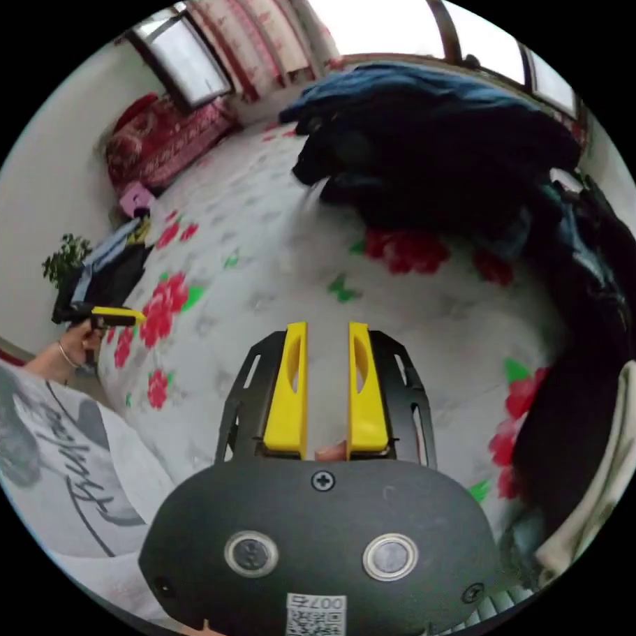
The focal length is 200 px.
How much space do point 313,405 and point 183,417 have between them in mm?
242

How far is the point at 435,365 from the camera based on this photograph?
0.729 feet

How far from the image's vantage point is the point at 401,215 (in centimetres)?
29.6

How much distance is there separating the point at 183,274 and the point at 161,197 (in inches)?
45.77

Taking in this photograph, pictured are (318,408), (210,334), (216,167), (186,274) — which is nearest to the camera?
(318,408)

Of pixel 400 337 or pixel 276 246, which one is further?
pixel 276 246

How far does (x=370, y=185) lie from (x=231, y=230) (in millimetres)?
348

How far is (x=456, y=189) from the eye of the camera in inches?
7.31

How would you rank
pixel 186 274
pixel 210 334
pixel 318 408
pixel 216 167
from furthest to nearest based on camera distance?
pixel 216 167, pixel 186 274, pixel 210 334, pixel 318 408

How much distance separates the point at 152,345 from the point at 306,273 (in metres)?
0.397

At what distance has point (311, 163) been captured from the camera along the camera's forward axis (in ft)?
0.993

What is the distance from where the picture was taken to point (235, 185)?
0.589m

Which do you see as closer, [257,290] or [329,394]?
[329,394]

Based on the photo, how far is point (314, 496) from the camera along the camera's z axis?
0.122 ft

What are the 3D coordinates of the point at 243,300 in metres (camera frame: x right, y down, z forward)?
(-0.133, -0.032, 0.335)

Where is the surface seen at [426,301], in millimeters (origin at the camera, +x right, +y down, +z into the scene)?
(156, -25, 259)

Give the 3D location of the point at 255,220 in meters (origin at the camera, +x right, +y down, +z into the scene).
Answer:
(-0.151, -0.241, 0.438)

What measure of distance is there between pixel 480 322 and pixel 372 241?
218 mm

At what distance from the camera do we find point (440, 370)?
0.218m

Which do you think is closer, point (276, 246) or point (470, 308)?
point (470, 308)

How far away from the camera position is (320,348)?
0.266 metres

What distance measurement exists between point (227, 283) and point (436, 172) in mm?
391

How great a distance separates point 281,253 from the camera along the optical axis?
362 mm
